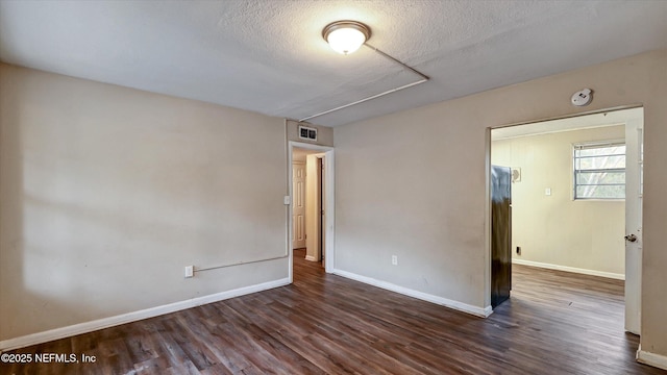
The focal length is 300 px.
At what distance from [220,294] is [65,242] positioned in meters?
1.67

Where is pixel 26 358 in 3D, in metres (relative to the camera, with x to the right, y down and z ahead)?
(-2.49, 1.39, 2.43)

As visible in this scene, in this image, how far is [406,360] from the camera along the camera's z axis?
2402 mm

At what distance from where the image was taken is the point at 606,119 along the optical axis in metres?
3.91

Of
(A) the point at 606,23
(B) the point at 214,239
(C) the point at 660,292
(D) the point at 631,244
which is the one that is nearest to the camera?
(A) the point at 606,23

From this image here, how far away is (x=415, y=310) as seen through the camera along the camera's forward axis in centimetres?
342

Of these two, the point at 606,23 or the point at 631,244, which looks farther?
the point at 631,244

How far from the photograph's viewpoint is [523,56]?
2.42 meters

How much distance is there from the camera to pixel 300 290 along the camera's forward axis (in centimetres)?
416

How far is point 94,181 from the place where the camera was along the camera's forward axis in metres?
2.96

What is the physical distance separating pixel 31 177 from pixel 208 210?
159 cm

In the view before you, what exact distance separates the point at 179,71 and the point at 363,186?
2.83m

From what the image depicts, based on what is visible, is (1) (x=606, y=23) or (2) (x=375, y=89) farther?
(2) (x=375, y=89)

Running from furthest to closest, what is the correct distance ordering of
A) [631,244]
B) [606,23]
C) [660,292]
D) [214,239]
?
1. [214,239]
2. [631,244]
3. [660,292]
4. [606,23]

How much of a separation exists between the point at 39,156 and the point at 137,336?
1869 mm

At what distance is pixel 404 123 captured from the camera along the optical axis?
4.02m

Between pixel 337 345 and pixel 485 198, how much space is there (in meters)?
2.15

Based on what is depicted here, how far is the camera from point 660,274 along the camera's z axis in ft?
7.57

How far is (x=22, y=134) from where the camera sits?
2.63 metres

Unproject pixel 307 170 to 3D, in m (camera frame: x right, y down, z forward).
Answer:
(-0.53, -0.36, 6.24)

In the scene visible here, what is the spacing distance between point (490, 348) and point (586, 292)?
2489 millimetres

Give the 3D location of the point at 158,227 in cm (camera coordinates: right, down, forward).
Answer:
(-194, 45, 334)

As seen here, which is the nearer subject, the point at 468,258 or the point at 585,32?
the point at 585,32
